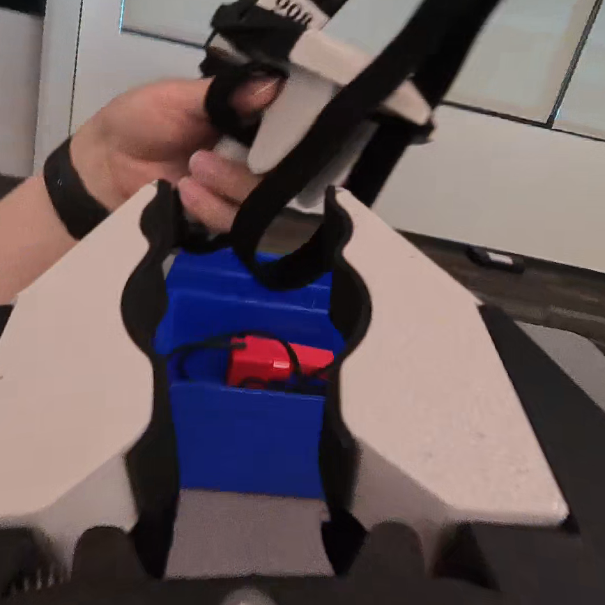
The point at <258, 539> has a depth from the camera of 40 centimeters.
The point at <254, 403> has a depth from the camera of 37 centimeters.
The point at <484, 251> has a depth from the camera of 310 centimeters.
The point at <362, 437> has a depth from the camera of 7 centimeters.
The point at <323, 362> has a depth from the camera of 56 centimeters.
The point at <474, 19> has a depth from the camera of 16 centimeters.
